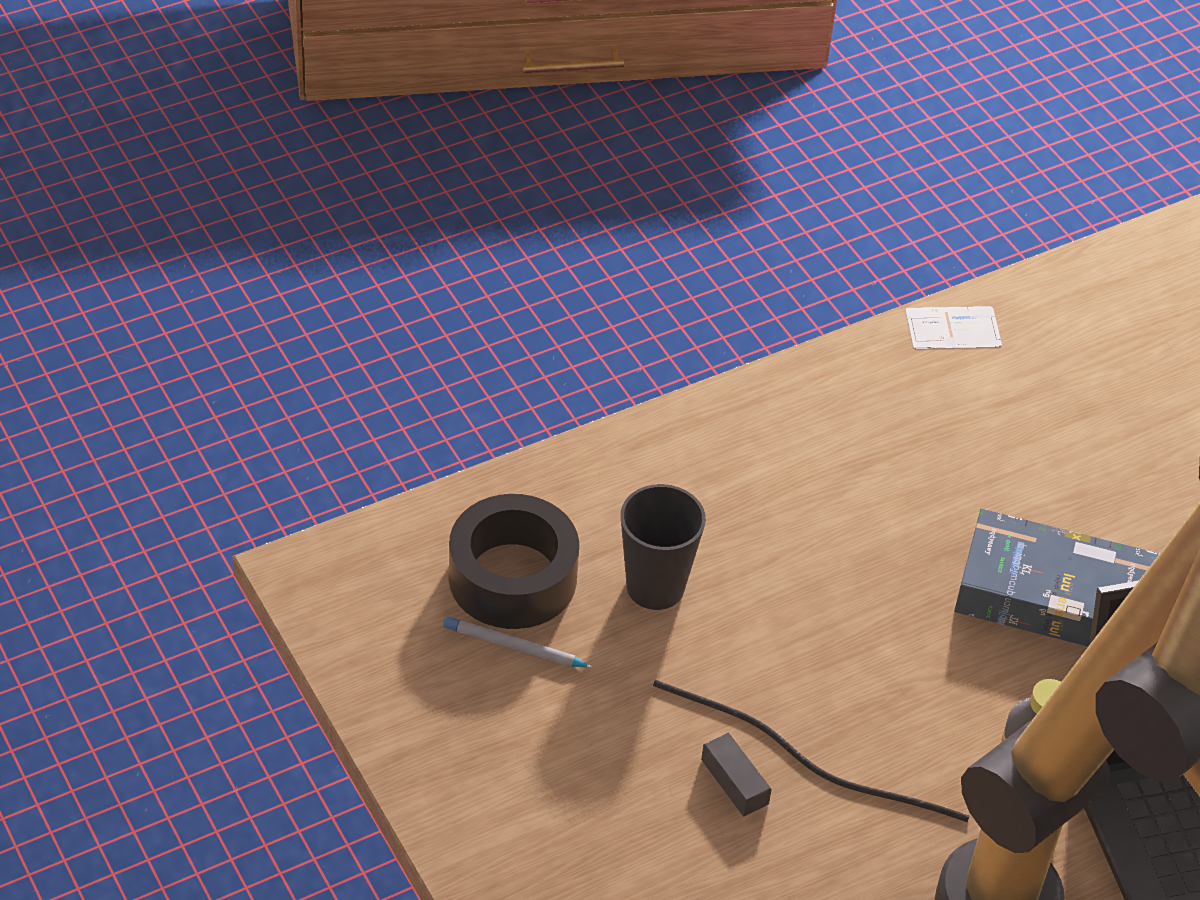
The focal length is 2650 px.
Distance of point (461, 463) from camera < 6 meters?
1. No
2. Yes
2. Yes
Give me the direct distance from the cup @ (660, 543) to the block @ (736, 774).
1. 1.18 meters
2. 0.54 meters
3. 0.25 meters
3. 0.25 meters
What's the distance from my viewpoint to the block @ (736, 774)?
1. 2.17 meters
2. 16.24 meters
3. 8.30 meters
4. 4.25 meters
1. 2.17 meters
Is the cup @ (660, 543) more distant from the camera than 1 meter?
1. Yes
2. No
1. Yes
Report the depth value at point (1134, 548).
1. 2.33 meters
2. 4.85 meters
1. 2.33 meters
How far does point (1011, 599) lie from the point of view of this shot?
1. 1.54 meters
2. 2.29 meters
2. 2.29 meters
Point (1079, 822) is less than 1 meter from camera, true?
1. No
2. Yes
1. No
